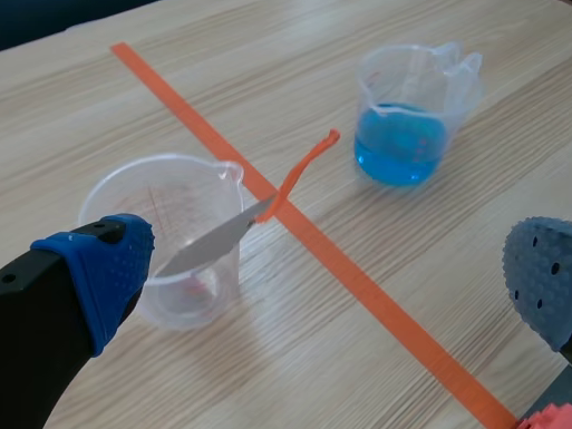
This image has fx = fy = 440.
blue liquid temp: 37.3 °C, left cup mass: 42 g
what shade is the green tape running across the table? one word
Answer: Orange
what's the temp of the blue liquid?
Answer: The blue liquid is at 37.3 °C.
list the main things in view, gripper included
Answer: two clear plastic cups, blue liquid, orange tape, orange string-like piece, grey blade-like piece, gripper fingers, wooden surface
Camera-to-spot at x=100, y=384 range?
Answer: Approximately 27.1 centimeters.
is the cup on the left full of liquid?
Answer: No, the cup on the left looks empty.
